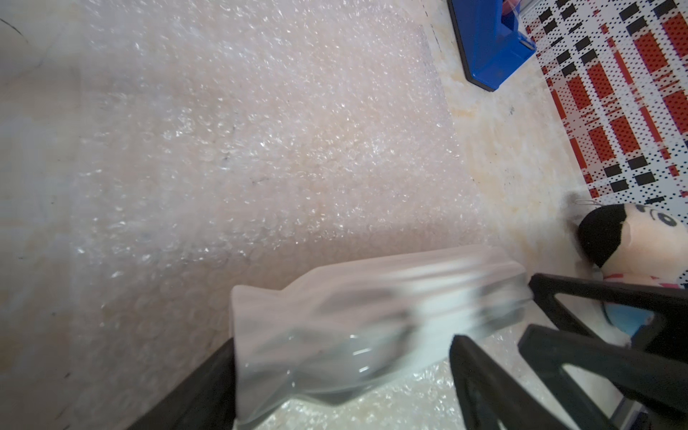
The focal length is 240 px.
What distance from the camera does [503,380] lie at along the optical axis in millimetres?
70

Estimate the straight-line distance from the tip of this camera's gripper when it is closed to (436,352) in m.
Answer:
0.060

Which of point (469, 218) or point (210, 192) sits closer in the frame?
point (210, 192)

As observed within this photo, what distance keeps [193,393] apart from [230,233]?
0.084 m

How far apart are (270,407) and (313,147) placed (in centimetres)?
14.6

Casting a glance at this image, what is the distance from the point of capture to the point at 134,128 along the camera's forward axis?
13.0cm

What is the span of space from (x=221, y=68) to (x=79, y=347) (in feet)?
0.521

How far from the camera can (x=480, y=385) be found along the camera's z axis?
75mm

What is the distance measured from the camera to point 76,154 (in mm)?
116

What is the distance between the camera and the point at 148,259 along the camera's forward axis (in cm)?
11.9

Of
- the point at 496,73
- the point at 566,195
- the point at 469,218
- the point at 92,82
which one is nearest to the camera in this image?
the point at 92,82

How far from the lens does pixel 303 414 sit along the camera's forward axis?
133 mm

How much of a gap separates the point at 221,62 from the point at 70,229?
12.3 cm

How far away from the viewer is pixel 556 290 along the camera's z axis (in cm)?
15.7

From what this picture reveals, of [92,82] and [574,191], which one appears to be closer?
[92,82]

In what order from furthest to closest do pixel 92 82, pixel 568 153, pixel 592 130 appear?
pixel 592 130 → pixel 568 153 → pixel 92 82

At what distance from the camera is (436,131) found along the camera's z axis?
26.3 centimetres

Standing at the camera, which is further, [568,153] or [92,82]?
[568,153]

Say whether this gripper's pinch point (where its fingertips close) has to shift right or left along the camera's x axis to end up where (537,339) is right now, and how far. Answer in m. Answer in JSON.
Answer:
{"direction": "right", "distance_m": 0.088}

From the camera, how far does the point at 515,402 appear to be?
62mm

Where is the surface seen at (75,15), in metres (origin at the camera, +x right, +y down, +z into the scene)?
(-0.147, -0.100, 0.130)

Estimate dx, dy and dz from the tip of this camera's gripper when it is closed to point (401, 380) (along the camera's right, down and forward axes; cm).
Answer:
(3.8, 5.9, 7.2)

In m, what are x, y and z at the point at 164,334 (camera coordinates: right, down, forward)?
(-0.087, 0.055, 0.115)

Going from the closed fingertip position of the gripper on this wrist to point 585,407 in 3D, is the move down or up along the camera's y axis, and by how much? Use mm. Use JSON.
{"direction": "down", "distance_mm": 23}

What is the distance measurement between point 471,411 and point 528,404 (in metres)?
0.027

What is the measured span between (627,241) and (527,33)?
474 mm

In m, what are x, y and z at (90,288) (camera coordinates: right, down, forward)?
(-0.114, 0.032, 0.107)
